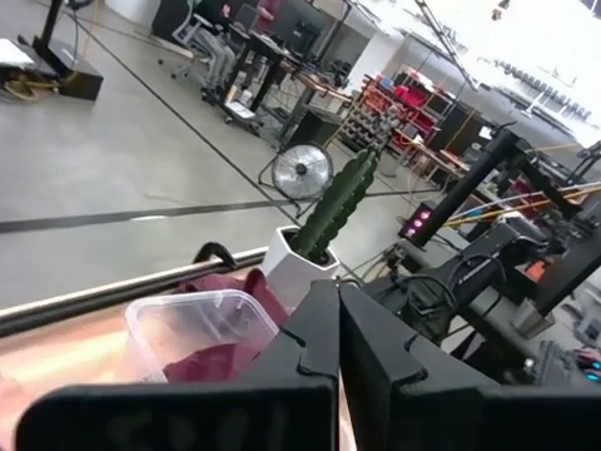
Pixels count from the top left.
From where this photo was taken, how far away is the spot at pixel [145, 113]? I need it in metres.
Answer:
Depth: 3.643 metres.
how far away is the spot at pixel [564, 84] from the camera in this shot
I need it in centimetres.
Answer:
Roughly 448.7 centimetres from the viewpoint.
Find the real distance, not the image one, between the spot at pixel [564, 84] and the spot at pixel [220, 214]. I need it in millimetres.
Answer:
Best guess: 4142 millimetres.
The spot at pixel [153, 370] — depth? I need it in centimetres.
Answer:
About 40.0 centimetres.
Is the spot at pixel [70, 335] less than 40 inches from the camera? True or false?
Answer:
true
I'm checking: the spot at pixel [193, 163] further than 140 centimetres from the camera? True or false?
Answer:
true
